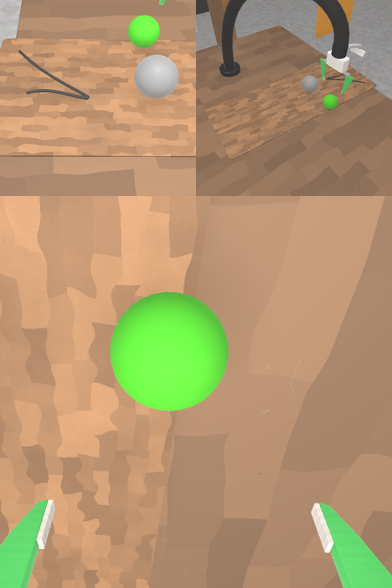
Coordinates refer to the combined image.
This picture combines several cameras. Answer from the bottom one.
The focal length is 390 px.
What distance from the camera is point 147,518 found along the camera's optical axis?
1.055 feet

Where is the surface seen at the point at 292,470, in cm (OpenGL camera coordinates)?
(7.2, -5.9, -29.9)

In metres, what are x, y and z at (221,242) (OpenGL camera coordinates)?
(0.012, 0.072, -0.190)

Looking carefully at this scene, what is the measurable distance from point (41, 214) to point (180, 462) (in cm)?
18.3

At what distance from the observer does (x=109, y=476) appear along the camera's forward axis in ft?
0.937

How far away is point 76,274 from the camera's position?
7.48 inches

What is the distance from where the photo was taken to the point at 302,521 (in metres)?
0.342

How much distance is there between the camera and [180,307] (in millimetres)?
167

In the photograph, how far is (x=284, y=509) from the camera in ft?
1.082

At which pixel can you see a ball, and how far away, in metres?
[169,351], 0.161 metres

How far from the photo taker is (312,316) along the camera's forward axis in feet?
0.718

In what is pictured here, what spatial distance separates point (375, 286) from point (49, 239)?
16.5 cm

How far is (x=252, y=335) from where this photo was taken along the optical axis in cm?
22.3
